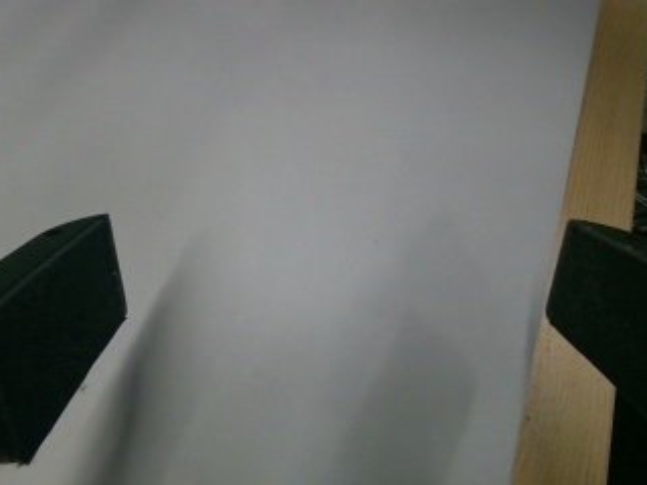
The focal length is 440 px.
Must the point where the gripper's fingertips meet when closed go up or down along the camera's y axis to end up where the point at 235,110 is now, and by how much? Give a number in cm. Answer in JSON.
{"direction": "up", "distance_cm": 4.7}

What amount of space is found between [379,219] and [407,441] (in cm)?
6.2

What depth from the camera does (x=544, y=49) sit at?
17.5cm

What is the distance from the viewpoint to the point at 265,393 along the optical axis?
10.9 centimetres

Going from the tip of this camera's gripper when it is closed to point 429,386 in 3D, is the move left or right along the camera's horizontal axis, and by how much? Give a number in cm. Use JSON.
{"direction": "right", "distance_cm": 2.2}

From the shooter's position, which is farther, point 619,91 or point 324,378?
point 619,91

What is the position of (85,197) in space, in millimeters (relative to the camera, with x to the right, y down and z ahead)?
(-70, -13, 127)

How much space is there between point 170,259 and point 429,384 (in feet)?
0.253

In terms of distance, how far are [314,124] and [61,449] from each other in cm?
11.6

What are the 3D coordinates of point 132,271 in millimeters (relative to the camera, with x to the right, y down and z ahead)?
(-53, 8, 118)

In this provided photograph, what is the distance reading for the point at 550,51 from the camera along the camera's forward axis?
0.575ft

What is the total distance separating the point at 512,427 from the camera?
0.111 m

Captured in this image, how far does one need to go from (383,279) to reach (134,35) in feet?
0.412

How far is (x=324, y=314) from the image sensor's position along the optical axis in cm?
11.9

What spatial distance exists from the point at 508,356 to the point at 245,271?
7.5cm

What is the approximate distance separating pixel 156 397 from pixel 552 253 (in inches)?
4.70

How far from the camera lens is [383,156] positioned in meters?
0.144

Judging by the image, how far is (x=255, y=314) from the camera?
11.7 centimetres

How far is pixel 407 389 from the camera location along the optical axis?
0.113 meters

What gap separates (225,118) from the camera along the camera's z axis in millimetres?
145

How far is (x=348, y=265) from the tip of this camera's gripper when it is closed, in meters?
0.015

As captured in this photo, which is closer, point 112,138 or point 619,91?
point 112,138

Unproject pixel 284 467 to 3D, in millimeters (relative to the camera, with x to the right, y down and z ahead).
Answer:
(-9, 53, 102)

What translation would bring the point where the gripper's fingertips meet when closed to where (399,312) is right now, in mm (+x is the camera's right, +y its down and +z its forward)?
(15, 17, 10)

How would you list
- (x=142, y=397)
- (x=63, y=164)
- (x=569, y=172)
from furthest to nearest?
1. (x=569, y=172)
2. (x=63, y=164)
3. (x=142, y=397)

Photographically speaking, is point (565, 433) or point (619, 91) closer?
point (565, 433)

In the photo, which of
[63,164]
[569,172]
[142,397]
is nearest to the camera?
[142,397]
